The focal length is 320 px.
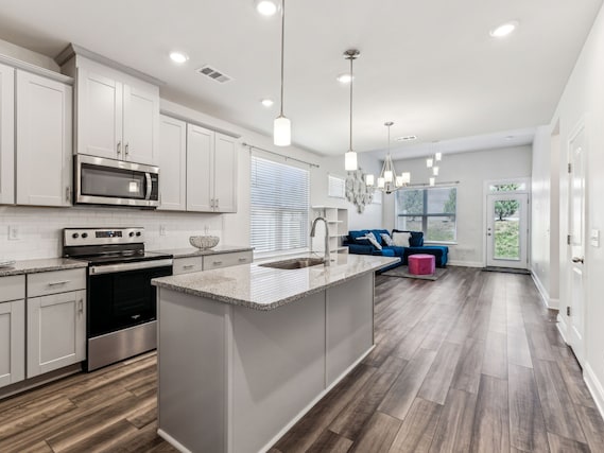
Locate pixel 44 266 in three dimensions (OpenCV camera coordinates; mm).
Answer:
(-1939, 303, 2312)

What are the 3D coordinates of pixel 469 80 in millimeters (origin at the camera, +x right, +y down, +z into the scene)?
(1726, -1515, 3393)

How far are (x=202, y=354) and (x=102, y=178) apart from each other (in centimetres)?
208

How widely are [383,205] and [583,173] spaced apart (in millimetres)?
7596

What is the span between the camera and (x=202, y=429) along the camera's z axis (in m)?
1.63

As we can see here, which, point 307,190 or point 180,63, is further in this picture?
point 307,190

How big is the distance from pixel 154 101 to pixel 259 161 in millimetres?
2143

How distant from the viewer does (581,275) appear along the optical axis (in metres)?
2.91

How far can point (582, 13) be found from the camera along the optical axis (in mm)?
2375

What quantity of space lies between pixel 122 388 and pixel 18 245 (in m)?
1.51

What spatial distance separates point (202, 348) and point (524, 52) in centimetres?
349

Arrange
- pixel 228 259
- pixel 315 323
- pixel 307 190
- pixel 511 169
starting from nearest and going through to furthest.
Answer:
pixel 315 323 → pixel 228 259 → pixel 307 190 → pixel 511 169

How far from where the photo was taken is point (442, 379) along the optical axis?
8.54 ft

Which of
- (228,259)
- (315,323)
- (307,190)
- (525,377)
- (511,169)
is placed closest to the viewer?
(315,323)

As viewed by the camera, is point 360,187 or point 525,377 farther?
point 360,187

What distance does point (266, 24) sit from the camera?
240 centimetres

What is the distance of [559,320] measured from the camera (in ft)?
12.7

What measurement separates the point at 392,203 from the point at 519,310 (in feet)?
19.5

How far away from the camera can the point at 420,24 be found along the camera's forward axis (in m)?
2.45

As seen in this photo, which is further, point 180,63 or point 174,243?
point 174,243

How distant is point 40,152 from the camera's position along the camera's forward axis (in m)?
2.50

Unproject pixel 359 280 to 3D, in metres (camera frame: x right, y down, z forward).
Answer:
(0.51, 0.48, 2.88)

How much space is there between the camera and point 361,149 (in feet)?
21.1
